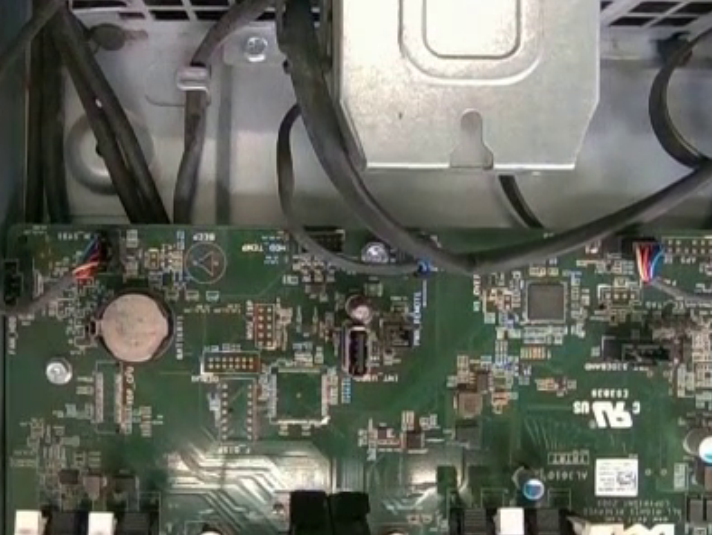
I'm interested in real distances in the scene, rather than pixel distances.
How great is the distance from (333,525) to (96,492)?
0.103 metres

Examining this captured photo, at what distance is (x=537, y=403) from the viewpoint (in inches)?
8.75

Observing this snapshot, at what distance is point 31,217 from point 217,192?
0.059 m

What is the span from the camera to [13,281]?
0.200 meters

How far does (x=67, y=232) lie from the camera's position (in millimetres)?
207

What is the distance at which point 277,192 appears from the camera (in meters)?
0.226

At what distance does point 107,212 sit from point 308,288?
0.070 metres

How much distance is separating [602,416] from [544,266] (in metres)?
0.049

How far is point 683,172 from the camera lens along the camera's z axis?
237mm

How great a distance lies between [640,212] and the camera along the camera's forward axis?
0.210m

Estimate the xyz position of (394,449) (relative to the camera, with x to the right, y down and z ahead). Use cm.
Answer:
(1.1, 5.4, 21.9)

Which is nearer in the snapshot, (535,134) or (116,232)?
(535,134)

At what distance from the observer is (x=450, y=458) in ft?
0.723

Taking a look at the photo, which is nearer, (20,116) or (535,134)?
(535,134)

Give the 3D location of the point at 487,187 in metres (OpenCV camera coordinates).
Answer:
(0.041, -0.026, 0.232)

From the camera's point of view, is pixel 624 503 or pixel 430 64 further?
pixel 624 503

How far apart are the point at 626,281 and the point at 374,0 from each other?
131mm

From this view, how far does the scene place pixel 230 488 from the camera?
0.214 m

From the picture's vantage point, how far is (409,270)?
0.710 feet

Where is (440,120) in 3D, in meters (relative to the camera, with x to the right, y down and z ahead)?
(0.015, -0.027, 0.134)

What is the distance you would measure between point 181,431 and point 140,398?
1.6 cm
